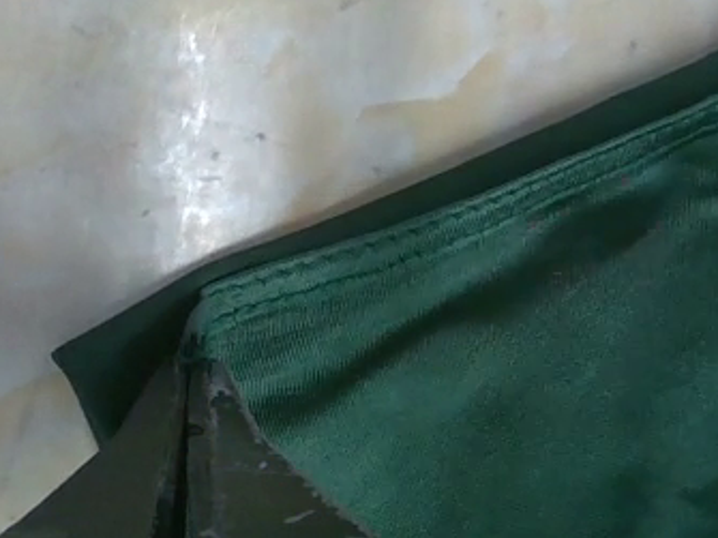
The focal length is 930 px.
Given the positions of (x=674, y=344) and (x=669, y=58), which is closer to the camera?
(x=669, y=58)

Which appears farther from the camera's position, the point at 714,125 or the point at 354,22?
the point at 714,125

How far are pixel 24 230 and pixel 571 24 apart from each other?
0.10 m

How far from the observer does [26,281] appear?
5.24 inches

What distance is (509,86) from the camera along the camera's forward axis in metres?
0.17

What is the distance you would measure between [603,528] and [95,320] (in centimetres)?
14.4

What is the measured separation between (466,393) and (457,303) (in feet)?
0.07

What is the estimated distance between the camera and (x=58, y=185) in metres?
0.13

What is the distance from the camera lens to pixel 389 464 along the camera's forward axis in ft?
0.62

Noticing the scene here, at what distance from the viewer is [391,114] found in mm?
159

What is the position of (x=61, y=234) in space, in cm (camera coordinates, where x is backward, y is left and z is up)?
(-13.4, 4.5, 0.5)

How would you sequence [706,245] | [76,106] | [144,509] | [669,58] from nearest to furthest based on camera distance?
[144,509] < [76,106] < [669,58] < [706,245]

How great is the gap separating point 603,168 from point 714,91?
0.094 feet

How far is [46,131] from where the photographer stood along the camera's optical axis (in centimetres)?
12.8

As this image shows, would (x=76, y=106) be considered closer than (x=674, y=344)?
Yes

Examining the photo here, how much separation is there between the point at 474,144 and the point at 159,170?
0.06 metres

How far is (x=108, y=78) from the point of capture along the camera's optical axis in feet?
0.43

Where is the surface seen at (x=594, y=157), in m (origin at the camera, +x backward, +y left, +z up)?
(-0.188, -0.044, 0.021)

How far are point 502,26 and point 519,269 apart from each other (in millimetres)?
49

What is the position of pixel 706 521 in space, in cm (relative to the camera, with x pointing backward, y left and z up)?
(-25.1, -8.5, -6.4)

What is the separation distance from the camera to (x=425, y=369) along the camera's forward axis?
18.7cm

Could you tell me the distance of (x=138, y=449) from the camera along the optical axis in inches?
4.00

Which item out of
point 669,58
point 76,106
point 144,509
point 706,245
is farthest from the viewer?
point 706,245
